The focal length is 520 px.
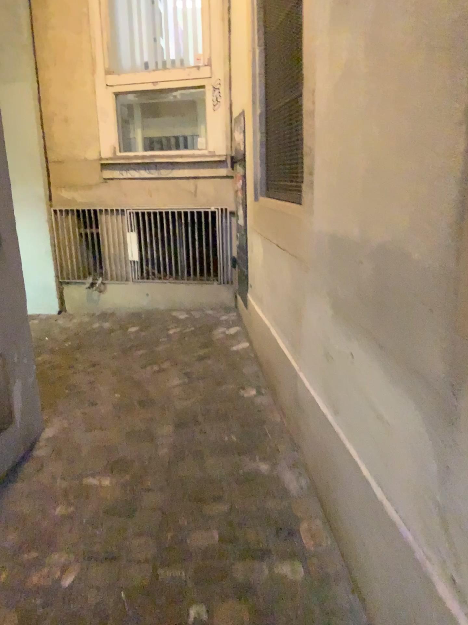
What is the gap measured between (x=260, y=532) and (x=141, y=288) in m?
2.95

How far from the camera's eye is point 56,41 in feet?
13.1

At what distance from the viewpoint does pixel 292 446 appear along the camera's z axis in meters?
2.12

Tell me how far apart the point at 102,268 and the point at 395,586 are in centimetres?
370

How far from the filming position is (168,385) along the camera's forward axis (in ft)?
9.14

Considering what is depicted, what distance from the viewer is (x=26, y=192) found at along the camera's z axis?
438 centimetres

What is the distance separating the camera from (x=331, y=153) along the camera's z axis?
1.47 metres

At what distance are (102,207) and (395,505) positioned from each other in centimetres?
362

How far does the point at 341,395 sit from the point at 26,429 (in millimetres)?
1362

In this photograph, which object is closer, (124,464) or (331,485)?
(331,485)

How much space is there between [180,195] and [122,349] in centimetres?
134

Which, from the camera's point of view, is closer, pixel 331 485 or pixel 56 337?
pixel 331 485

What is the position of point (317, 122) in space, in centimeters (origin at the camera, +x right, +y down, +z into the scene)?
(26, -56, 158)

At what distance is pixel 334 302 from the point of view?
5.08 ft

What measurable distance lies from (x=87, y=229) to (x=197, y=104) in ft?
4.45

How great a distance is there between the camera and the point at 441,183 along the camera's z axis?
877 millimetres

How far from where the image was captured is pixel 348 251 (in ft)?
4.54

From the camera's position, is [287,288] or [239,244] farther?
[239,244]

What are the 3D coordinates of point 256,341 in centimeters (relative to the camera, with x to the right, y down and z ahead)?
(13, 20, 285)

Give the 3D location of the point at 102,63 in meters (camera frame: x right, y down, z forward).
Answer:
(-1.02, -1.88, 4.02)

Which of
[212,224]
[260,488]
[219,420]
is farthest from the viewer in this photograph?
[212,224]

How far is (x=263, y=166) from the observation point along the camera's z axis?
269 cm

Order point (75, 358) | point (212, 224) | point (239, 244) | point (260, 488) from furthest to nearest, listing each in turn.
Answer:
point (212, 224) → point (239, 244) → point (75, 358) → point (260, 488)
